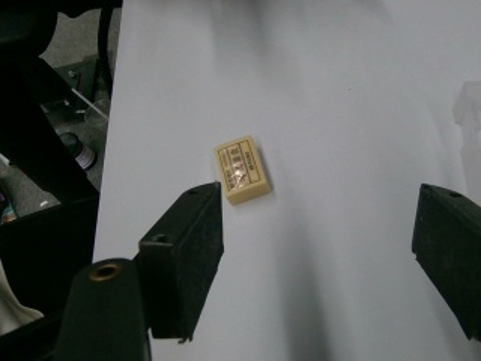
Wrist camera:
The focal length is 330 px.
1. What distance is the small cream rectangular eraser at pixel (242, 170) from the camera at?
17.4 cm from the camera.
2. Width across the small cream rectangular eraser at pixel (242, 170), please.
It's about 2.3 cm across.
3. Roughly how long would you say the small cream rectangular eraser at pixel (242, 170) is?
I make the small cream rectangular eraser at pixel (242, 170) about 3.4 cm.
